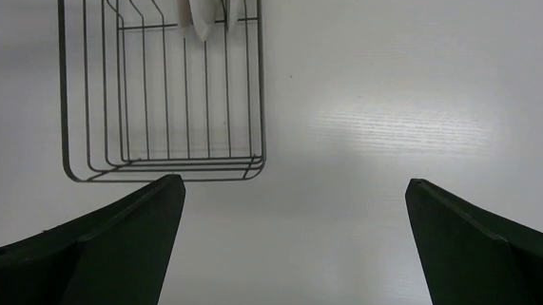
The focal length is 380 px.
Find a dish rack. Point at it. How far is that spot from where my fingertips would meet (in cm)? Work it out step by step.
Where the fingertips would meet: pixel (291, 185), depth ≈ 14.9 cm
Dish rack: pixel (157, 102), depth ≈ 54.6 cm
Ahead = object depth - fingertip depth = 54.6 - 14.9 = 39.7 cm
Right of the fingertips ≈ -20.4 cm
Down from the fingertips ≈ -6.4 cm
Straight-line distance = √(ahead² + right² + down²) = √(39.7² + (-20.4)² + (-6.4)²) = 45.1 cm
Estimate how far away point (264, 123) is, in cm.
52.9
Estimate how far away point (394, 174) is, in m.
0.51
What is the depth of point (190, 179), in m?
0.54
